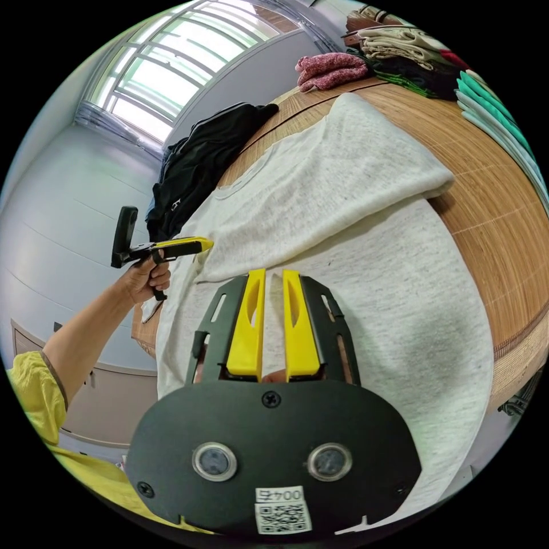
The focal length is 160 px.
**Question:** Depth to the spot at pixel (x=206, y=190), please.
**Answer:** 55.4 cm.

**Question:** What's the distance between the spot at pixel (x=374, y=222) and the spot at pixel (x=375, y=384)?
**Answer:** 14.7 cm.

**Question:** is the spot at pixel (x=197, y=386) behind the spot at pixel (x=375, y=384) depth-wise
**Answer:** No.

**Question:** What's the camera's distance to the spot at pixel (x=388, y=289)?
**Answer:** 11.2 cm.

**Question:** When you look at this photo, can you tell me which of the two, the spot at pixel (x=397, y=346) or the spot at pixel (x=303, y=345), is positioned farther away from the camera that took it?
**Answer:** The spot at pixel (x=397, y=346).

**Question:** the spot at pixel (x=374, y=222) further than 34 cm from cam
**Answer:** No.

